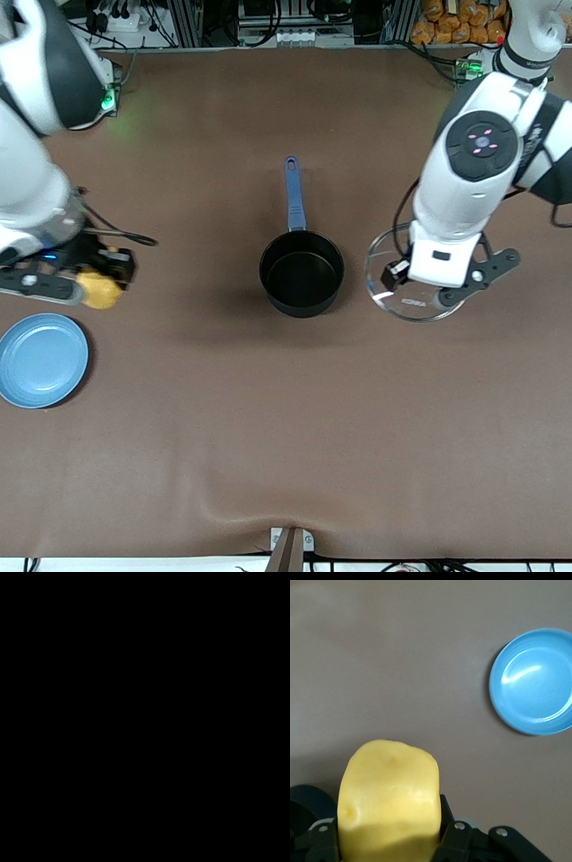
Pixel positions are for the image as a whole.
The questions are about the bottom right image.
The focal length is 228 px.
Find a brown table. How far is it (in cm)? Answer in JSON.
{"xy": [370, 668], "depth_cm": 46.3}
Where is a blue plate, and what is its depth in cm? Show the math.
Pixel: (543, 681)
Opposite edges: (543, 628), (543, 735)
Size in the image = 735 - 628 = 107 px
Real size ≈ 19.9 cm
Distance from the camera = focal length × real size / size in the image = 228 × 19.9 / 107 = 42.4 cm
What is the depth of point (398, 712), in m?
0.465
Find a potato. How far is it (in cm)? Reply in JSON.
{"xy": [388, 800], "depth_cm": 10.8}
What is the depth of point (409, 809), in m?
0.109
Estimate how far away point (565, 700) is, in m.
0.436
